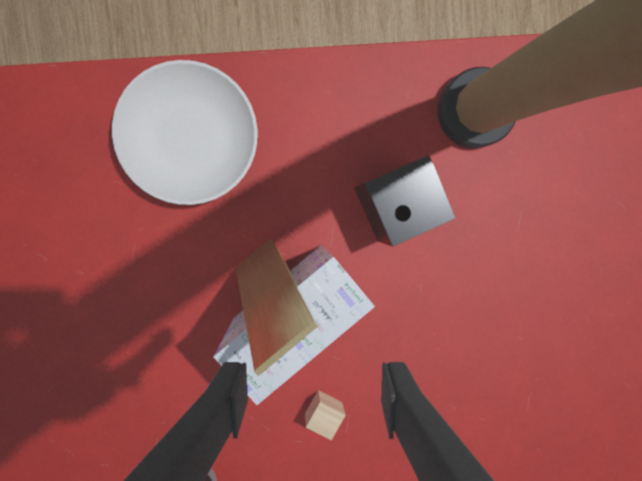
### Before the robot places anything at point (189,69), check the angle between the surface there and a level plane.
54°

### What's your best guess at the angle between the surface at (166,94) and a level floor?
34°

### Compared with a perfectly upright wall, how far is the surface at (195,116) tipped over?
90°

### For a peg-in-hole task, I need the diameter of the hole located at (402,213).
1.7 cm

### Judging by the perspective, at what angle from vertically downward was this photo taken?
6°

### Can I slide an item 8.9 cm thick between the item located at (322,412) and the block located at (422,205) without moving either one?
yes

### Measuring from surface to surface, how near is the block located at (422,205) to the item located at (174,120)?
11.7 cm

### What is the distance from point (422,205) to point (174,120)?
28.7 cm

